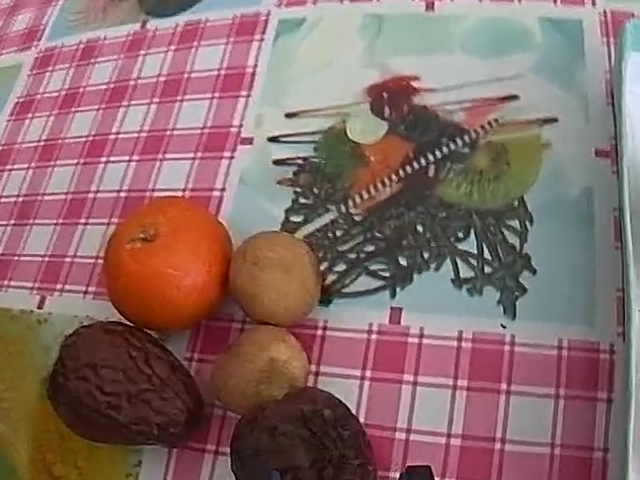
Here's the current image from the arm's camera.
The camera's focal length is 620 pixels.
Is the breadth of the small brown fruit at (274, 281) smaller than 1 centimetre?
No.
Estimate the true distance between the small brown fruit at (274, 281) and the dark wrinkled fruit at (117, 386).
About 4.9 centimetres.
